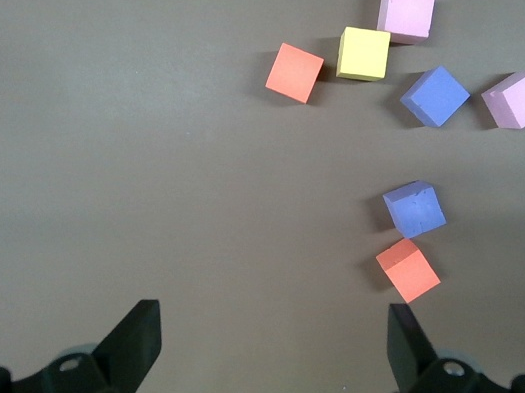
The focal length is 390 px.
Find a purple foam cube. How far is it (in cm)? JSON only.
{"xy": [412, 203], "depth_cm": 54.8}
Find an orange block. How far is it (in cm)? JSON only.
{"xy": [294, 72], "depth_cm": 51.9}
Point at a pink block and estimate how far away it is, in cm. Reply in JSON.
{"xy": [523, 97], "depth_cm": 52.5}
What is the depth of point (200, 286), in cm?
62.4
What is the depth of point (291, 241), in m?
0.614
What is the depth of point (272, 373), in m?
0.648
